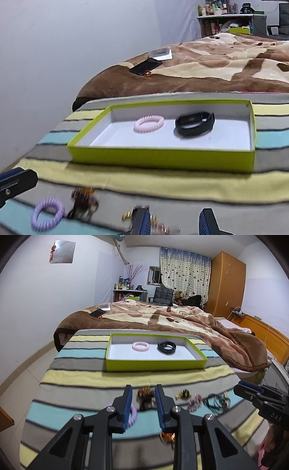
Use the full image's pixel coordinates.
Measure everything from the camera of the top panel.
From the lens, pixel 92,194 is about 0.25 metres away.
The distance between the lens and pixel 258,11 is 2.20 metres.
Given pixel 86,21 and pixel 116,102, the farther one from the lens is pixel 86,21.
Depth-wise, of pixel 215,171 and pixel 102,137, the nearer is pixel 215,171.
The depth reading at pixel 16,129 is 1.42 metres.
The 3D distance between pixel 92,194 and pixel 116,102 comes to 0.34 metres.
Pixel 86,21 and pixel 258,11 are 1.98 metres apart.
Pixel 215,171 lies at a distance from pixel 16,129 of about 1.56 metres.
